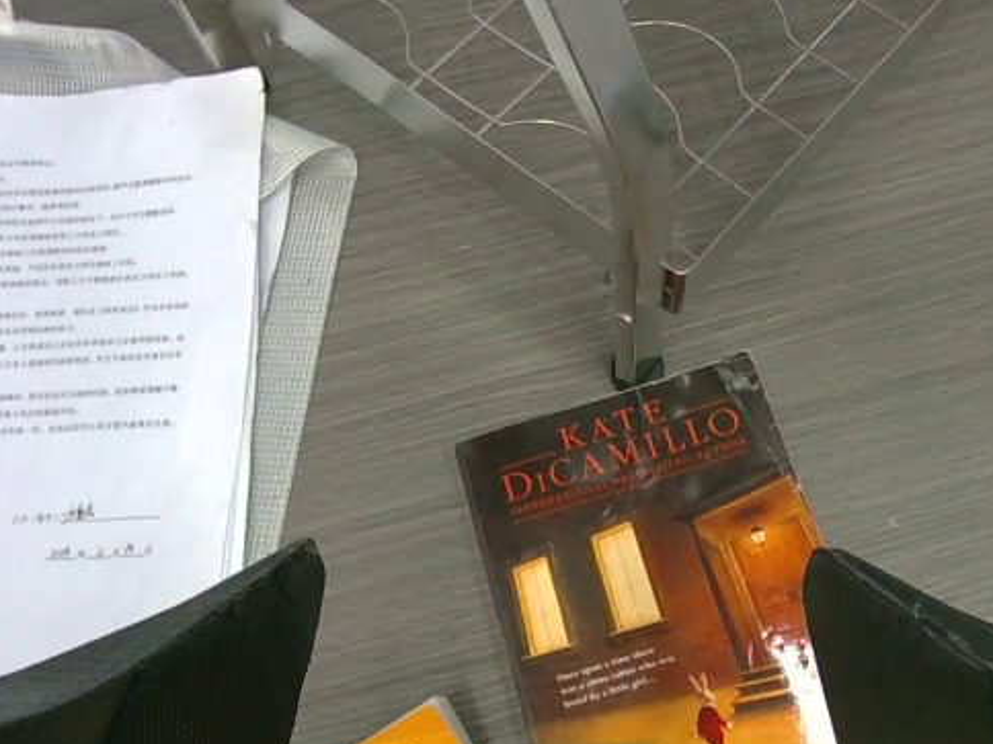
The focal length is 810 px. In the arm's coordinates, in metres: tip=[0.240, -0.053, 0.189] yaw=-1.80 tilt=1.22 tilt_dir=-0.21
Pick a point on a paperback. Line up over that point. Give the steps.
Paperback: pixel (649, 624)
Where the gripper would land: (596, 655)
Error right in the image ≈ 0.020 m
Error up in the image ≈ 0.012 m
Image right, in the arm's axes = (cos(yaw), sin(yaw)) = (cos(-1.80), sin(-1.80)) = (-0.227, -0.974)
Image up, in the arm's axes = (-sin(yaw), cos(yaw)) = (0.974, -0.227)
Move = error right × image right + error up × image up = 0.020 × (-0.227, -0.974) + 0.012 × (0.974, -0.227) = (0.007, -0.022) m
New position = tip + move = (0.240, -0.053) + (0.007, -0.022) = (0.247, -0.075) m
Distance to move = √(0.007² + (-0.022)²) = 0.023 m
Lined up already (within 0.02 m)? 0.023 ≥ 0.02, so no
